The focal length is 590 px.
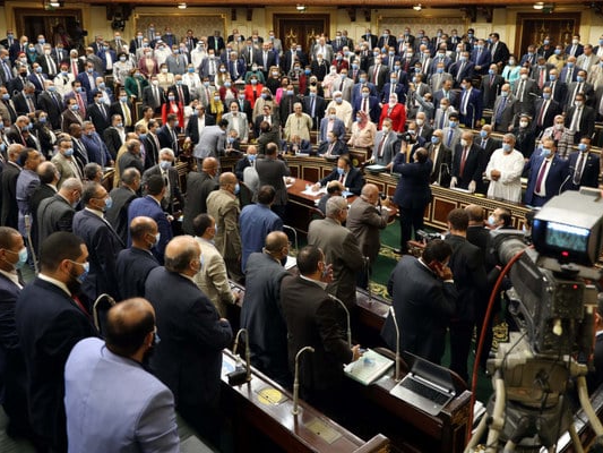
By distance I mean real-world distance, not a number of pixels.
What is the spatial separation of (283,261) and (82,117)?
7.74 meters

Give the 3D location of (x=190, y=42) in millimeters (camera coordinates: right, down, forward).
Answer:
(-3044, -5060, 16369)

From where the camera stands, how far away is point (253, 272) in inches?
166

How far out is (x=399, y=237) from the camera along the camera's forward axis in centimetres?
863

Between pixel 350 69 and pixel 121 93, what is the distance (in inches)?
229

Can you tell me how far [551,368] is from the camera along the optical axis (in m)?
2.05

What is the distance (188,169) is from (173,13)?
1072 centimetres

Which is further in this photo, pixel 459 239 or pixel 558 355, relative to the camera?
pixel 459 239

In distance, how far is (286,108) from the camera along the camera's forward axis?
11932 mm

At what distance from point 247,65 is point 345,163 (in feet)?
27.7

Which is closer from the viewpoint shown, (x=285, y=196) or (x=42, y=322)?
(x=42, y=322)

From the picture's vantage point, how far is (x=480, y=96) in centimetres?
1180

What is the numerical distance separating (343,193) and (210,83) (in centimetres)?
721

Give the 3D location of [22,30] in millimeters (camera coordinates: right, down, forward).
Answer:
(-7747, -5449, 16678)

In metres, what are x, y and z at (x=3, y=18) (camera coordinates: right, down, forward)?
(-7.95, -5.56, 16.10)

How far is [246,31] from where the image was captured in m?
19.3

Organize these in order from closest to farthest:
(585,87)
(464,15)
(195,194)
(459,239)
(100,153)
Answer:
1. (459,239)
2. (195,194)
3. (100,153)
4. (585,87)
5. (464,15)

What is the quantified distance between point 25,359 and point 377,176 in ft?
22.6

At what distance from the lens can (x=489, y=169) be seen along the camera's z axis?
827 cm

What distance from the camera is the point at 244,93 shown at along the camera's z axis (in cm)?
1212

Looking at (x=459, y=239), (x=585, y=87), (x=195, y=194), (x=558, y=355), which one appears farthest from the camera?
(x=585, y=87)

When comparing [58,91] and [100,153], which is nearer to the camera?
[100,153]

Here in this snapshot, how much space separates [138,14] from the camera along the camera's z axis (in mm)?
18267
